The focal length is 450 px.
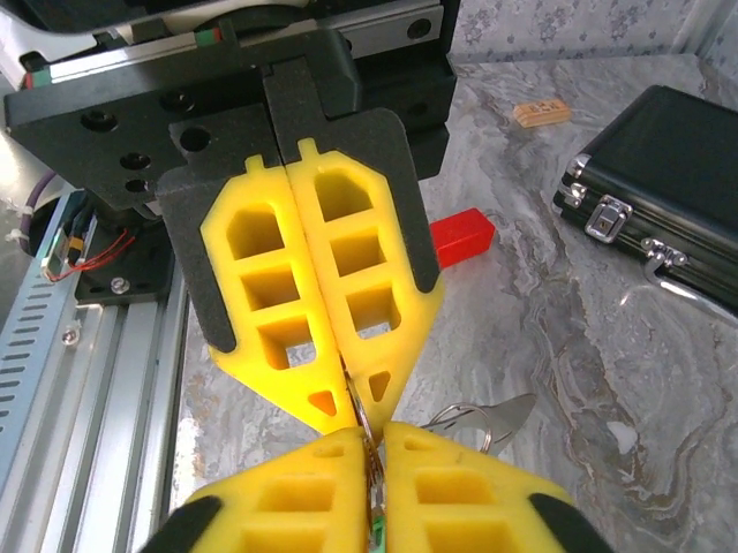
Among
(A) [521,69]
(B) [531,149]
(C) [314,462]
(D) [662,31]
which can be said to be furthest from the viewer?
(D) [662,31]

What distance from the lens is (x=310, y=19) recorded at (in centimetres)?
10.4

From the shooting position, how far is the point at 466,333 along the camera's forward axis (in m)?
0.346

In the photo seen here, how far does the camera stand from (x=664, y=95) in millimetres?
455

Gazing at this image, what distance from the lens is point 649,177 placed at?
1.204ft

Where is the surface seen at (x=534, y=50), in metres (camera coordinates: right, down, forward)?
(0.250, -0.347, 0.682)

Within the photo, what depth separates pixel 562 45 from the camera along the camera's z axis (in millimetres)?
682

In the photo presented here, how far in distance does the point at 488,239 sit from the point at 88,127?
332 millimetres

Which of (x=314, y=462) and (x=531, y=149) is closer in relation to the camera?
(x=314, y=462)

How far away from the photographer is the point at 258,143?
97 millimetres

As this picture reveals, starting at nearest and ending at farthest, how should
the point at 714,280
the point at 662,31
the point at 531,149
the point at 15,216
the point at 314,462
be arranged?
the point at 314,462, the point at 714,280, the point at 15,216, the point at 531,149, the point at 662,31

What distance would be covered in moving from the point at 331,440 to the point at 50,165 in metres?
0.087

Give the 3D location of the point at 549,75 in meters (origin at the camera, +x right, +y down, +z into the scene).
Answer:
(0.247, -0.278, 0.616)

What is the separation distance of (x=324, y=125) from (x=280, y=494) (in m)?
0.070

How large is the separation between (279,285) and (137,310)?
0.302 metres

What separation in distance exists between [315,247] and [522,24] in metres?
0.703

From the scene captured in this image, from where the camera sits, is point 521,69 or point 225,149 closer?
point 225,149

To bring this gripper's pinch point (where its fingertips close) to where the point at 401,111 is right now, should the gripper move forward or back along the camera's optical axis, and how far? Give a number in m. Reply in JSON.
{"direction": "forward", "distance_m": 0.036}

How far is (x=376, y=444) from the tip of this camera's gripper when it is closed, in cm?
0.1

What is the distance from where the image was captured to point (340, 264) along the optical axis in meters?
0.100

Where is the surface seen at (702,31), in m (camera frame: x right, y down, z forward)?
(0.505, -0.373, 0.679)

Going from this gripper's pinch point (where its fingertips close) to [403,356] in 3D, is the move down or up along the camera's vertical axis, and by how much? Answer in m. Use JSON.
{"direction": "up", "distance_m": 0.018}

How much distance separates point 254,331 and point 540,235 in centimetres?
37.5

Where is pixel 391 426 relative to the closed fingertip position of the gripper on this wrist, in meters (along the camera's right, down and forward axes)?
(0.003, -0.006, -0.005)

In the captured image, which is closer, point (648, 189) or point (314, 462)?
point (314, 462)

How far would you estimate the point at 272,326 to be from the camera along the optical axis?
0.094m

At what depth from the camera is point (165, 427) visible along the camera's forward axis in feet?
0.967
